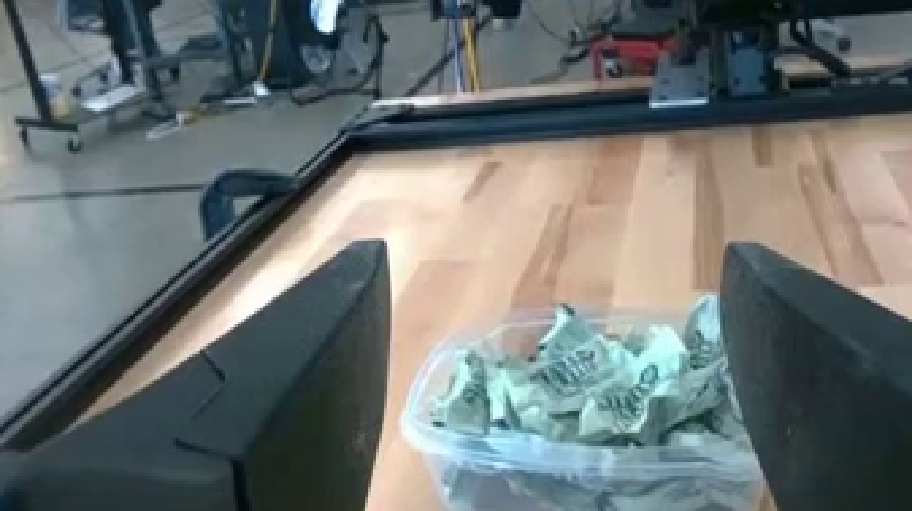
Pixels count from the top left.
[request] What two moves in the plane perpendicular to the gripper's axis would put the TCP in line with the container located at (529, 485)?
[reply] right 7 mm / down 162 mm
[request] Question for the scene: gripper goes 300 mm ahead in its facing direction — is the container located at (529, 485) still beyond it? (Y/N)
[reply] N
